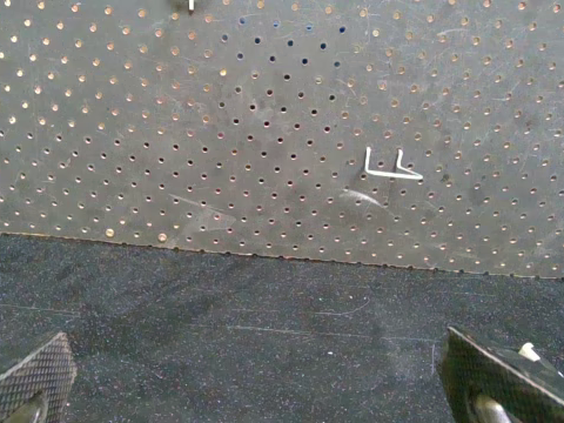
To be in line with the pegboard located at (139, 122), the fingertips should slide 0.110 m to the left.
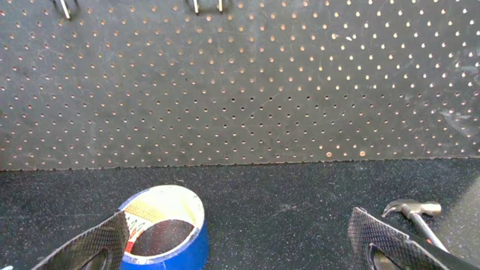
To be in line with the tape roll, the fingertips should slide 0.087 m to the left.
